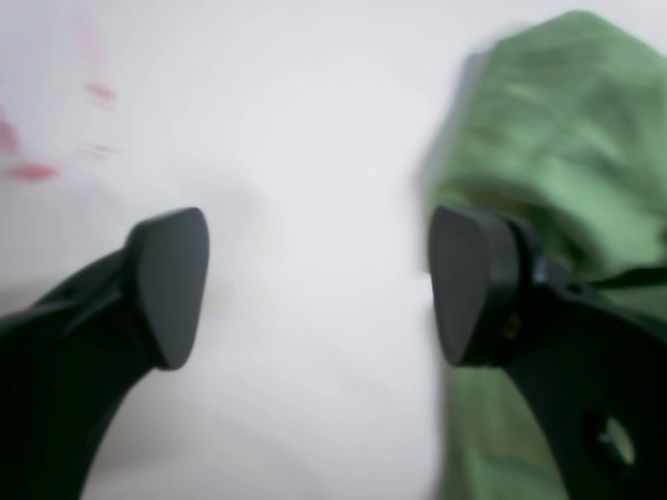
- Depth estimate for pixel <342, 101>, please. Measure in mm. Digits only.
= 219
- What distance is pixel <333, 311> from the camera at, in mm? Digits only.
= 216
- Tell me how far into the scene pixel <514, 477> sits, measured from the camera. Measure in mm. Digits only.
= 197
